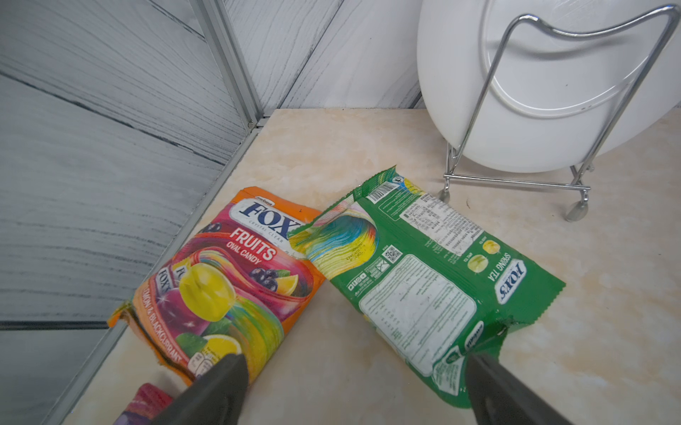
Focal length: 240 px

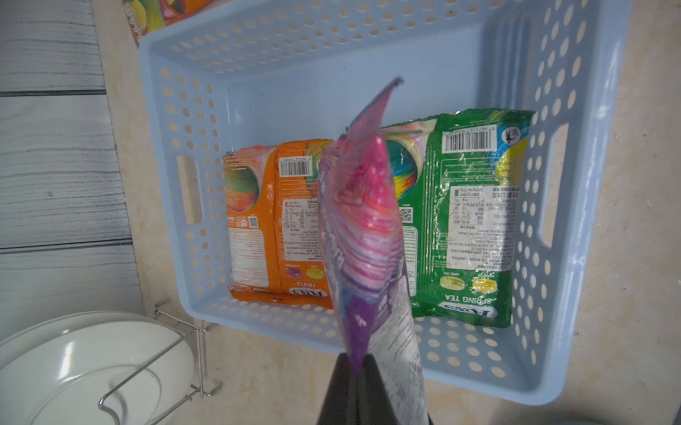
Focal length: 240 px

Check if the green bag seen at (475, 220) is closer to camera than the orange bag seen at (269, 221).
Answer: yes
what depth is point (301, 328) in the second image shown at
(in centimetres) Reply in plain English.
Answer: Roughly 22.5 cm from the viewpoint.
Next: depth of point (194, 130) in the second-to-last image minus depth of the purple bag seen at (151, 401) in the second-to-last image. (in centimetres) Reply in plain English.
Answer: 17.1 cm more distance.
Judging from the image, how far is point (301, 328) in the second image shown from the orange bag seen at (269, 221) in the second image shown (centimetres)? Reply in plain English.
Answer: roughly 10.4 cm
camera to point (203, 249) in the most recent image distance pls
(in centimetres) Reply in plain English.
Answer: 27.0 cm, roughly.
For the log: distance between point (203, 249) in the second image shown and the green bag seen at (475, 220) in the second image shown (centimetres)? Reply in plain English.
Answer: My estimate is 27.6 cm.
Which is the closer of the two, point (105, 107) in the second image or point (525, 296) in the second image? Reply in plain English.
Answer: The closer one is point (525, 296) in the second image.
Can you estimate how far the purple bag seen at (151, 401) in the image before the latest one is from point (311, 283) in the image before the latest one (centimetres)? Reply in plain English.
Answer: The distance is about 11.9 cm.
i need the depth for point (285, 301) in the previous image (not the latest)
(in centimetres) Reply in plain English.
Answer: It's about 17.1 cm away.
